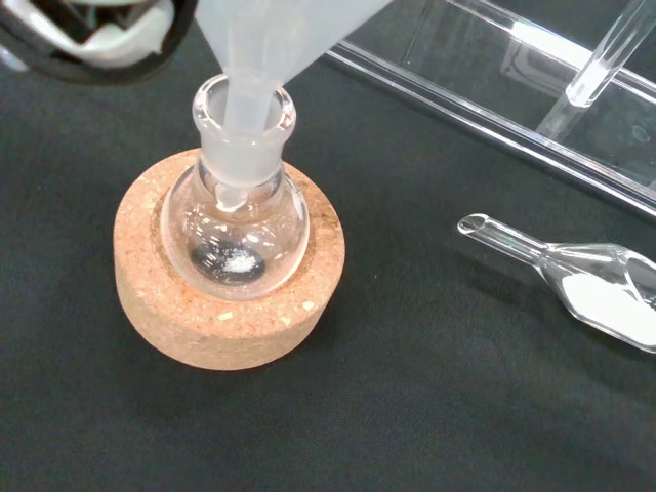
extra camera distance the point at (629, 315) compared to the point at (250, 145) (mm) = 105
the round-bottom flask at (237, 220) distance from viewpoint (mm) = 197
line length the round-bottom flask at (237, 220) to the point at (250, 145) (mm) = 36
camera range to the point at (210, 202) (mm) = 194
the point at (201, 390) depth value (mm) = 215
